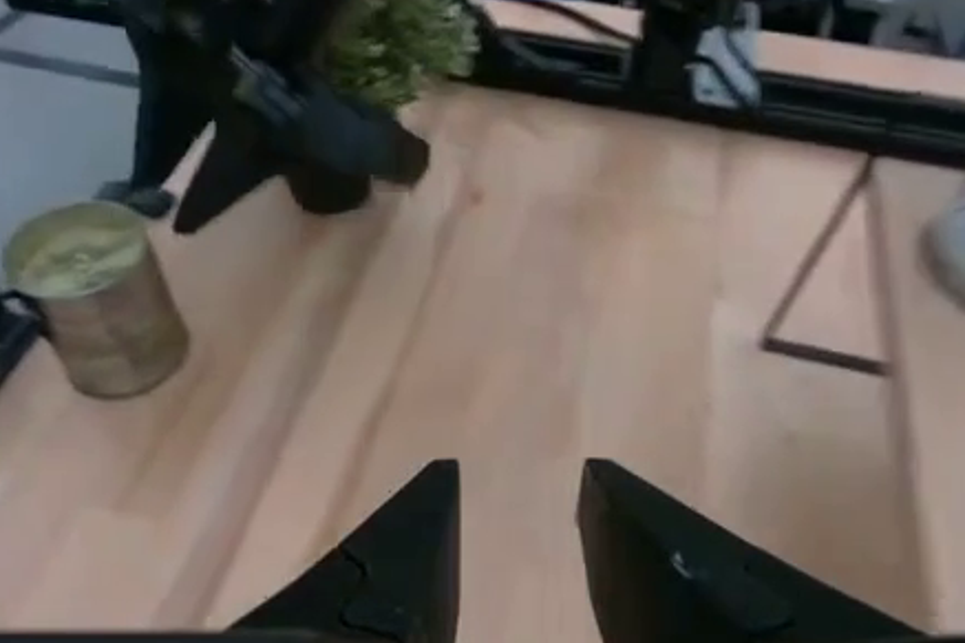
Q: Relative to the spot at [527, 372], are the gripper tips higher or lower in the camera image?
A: The gripper tips are lower in the camera image.
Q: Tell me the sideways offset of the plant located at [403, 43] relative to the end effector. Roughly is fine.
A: 37 mm left, roughly.
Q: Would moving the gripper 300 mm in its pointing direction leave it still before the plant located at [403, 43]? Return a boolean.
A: true
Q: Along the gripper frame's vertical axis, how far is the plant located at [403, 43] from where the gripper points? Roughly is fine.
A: That's 86 mm up, gripper frame.
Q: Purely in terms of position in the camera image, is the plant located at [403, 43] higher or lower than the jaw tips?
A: In the camera image, the plant located at [403, 43] appears higher than the jaw tips.
